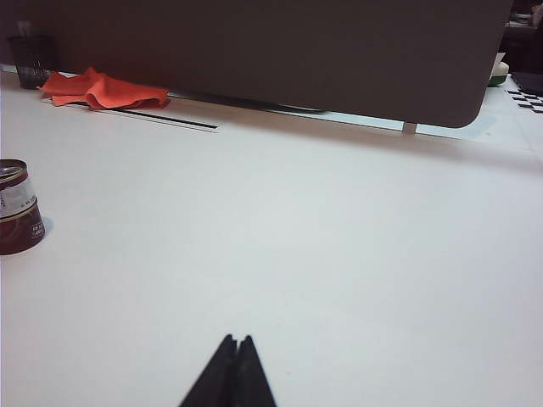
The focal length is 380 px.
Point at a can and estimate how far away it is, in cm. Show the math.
Location: (21, 225)
Edges: (22, 161), (22, 250)
Span in pixels = 250 - 161 = 89 px
Real span ≈ 8.3 cm
Depth = focal length · real span / span in pixels = 380 · 8.3 / 89 = 35.4 cm
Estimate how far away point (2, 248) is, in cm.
35.2
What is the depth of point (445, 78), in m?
0.623
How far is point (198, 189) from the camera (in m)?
0.482
